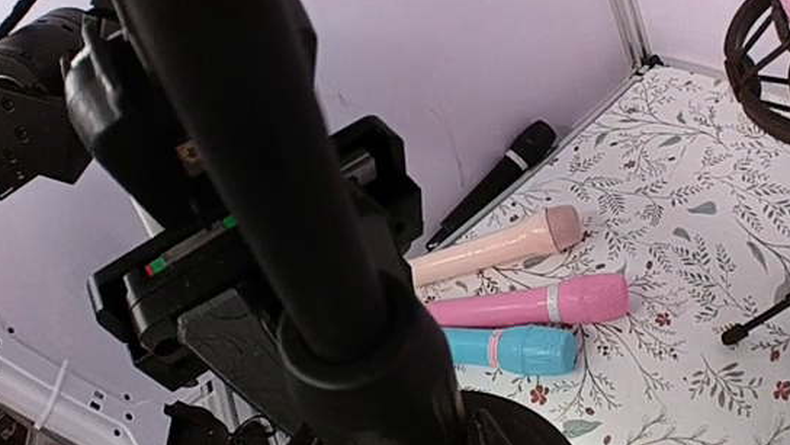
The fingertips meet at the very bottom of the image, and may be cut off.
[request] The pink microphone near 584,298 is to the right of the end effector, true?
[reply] Yes.
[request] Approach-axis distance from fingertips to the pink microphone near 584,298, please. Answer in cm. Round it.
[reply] 25
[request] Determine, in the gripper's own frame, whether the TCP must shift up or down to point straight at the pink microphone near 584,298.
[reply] down
